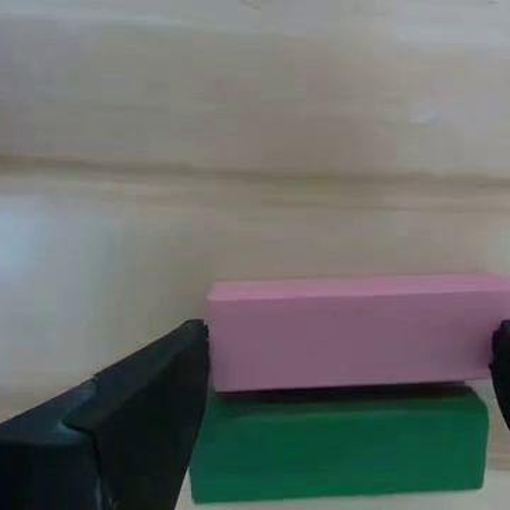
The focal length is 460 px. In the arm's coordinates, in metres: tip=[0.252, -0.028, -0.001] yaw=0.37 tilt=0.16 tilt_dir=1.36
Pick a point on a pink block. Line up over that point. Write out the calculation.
Pink block: at (363, 329)
Going straight down, the gripper lands at: (352, 339)
Error right in the image ≈ 0.001 m
Error up in the image ≈ 0.004 m
Image right, in the arm's axes = (cos(yaw), sin(yaw)) = (cos(0.37), sin(0.37)) = (0.932, 0.362)
Image up, in the arm's axes = (-sin(yaw), cos(yaw)) = (-0.362, 0.932)
Move = error right × image right + error up × image up = 0.001 × (0.932, 0.362) + 0.004 × (-0.362, 0.932) = (-0.001, 0.004) m
Target = tip + move = (0.252, -0.028) + (-0.001, 0.004) = (0.251, -0.024) m
Distance to move = √((-0.001)² + 0.004²) = 0.004 m
Lined up already (within 0.02 m)? 0.004 < 0.02, so yes
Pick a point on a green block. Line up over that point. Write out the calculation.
Green block: at (335, 442)
Going straight down, the gripper lands at: (352, 339)
Error right in the image ≈ -0.005 m
Error up in the image ≈ -0.025 m
Image right, in the arm's axes = (cos(yaw), sin(yaw)) = (cos(0.37), sin(0.37)) = (0.932, 0.362)
Image up, in the arm's axes = (-sin(yaw), cos(yaw)) = (-0.362, 0.932)
Move = error right × image right + error up × image up = -0.005 × (0.932, 0.362) + (-0.025) × (-0.362, 0.932) = (0.004, -0.025) m
Target = tip + move = (0.252, -0.028) + (0.004, -0.025) = (0.256, -0.053) m
Distance to move = √(0.004² + (-0.025)²) = 0.025 m
Lined up already (within 0.02 m)? 0.025 ≥ 0.02, so no
